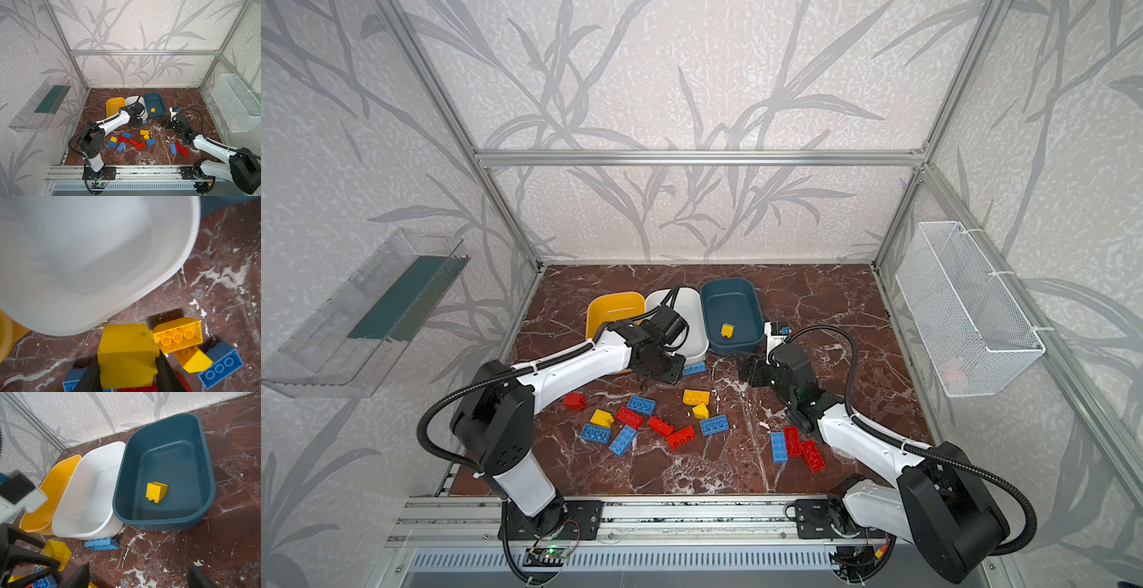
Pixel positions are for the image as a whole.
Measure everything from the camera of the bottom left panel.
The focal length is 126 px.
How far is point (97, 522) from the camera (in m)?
0.311
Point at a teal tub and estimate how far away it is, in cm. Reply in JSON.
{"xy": [165, 524], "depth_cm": 18.2}
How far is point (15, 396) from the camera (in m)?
0.557
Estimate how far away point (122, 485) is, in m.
0.254
